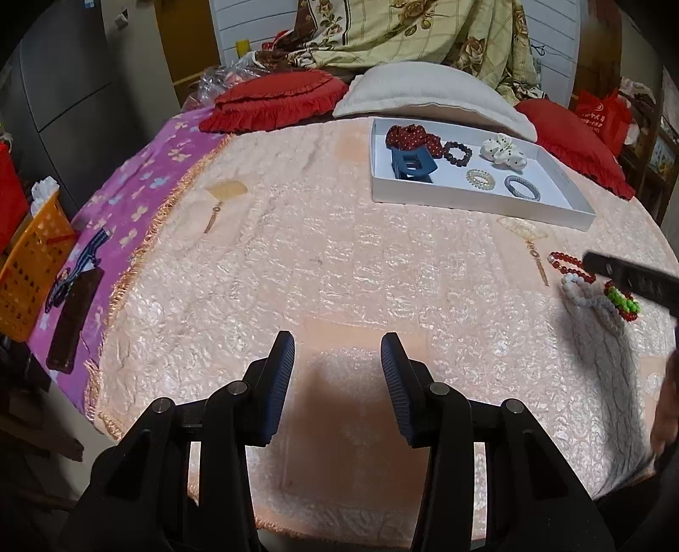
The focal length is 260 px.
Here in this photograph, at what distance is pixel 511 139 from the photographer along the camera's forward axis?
1.069 feet

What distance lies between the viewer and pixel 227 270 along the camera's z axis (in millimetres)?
239

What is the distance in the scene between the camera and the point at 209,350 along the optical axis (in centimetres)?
18.8

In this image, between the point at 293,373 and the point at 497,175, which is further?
the point at 497,175

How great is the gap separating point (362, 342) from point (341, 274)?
0.215ft

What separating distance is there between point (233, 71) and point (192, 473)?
1159 mm

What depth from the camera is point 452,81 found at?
38.0cm

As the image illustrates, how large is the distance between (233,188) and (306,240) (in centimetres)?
16.4

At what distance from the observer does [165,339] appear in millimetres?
195

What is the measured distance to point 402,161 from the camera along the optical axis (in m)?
0.293

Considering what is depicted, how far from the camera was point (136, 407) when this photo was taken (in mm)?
153

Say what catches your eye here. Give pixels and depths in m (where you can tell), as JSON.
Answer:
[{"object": "orange basket", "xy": [30, 272]}, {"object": "white pillow", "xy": [429, 91], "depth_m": 0.388}, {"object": "tray", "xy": [467, 204], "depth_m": 0.264}, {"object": "beads", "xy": [594, 302]}, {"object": "dark flat case", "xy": [74, 314]}]

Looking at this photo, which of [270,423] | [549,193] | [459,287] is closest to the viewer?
[270,423]

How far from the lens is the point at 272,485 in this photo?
12.7 centimetres

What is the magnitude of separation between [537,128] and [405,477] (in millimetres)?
700

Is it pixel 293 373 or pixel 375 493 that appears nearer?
pixel 375 493

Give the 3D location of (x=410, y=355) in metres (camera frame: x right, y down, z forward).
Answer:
(0.054, 0.056, 0.179)

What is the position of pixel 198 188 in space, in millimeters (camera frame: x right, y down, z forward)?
(-210, -137, 346)
